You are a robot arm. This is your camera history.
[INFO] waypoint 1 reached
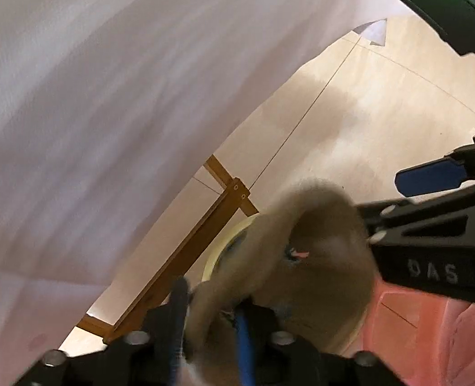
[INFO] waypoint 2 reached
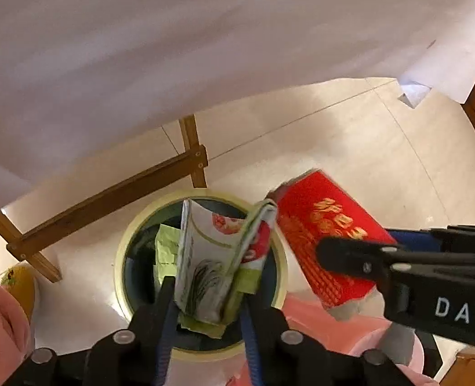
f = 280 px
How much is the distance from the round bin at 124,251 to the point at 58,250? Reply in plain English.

Just about 0.298 m.

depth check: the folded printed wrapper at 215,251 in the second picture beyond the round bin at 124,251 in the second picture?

No

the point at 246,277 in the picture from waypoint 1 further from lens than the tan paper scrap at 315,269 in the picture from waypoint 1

No

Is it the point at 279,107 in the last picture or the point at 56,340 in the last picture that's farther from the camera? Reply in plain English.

The point at 279,107 in the last picture is the more distant one.

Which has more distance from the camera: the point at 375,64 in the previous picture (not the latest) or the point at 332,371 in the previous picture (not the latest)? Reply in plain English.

The point at 375,64 in the previous picture (not the latest) lies farther out.

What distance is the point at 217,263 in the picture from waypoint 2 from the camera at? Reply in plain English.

That's 0.108 m.

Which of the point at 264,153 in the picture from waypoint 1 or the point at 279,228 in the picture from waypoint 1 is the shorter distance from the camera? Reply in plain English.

The point at 279,228 in the picture from waypoint 1 is closest.

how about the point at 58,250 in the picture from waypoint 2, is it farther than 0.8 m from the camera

No

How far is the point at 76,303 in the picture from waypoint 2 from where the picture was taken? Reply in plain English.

It's 0.515 m away.

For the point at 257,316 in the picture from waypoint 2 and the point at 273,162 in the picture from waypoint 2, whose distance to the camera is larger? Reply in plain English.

I'd go with the point at 273,162 in the picture from waypoint 2.

